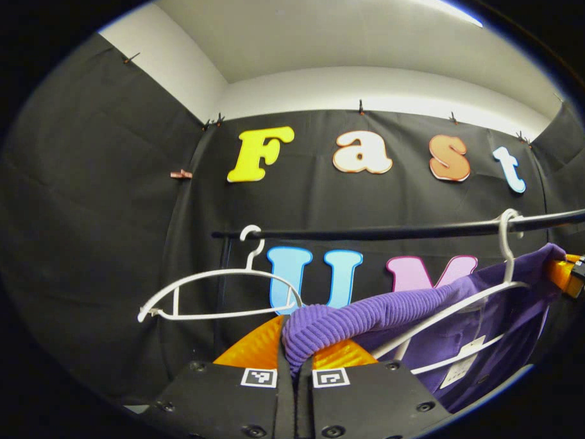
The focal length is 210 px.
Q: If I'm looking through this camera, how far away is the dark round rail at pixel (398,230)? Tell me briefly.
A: Roughly 0.210 m from the viewpoint.
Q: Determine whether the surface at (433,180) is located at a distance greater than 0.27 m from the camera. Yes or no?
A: yes
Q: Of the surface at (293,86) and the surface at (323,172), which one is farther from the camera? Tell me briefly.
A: The more distant is the surface at (293,86).
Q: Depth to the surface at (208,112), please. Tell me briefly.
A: That's 1.535 m.
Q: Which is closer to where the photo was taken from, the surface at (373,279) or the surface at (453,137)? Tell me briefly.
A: The surface at (373,279) is closer to the camera.
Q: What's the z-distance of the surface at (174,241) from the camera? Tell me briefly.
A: It's roughly 0.786 m from the lens.
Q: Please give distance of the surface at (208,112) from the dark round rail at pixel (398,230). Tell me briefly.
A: Straight line: 1.960 m.
